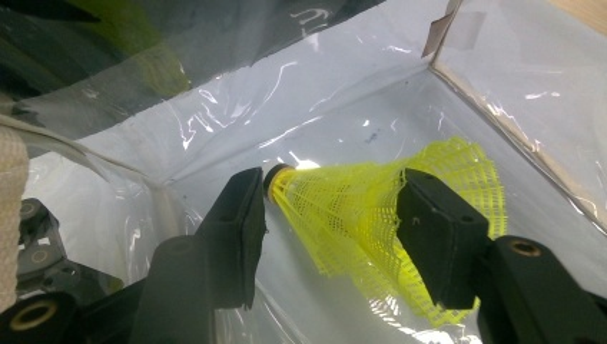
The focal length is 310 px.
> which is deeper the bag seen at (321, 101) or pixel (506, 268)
bag seen at (321, 101)
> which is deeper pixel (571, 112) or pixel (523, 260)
pixel (571, 112)
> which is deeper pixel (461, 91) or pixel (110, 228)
pixel (461, 91)
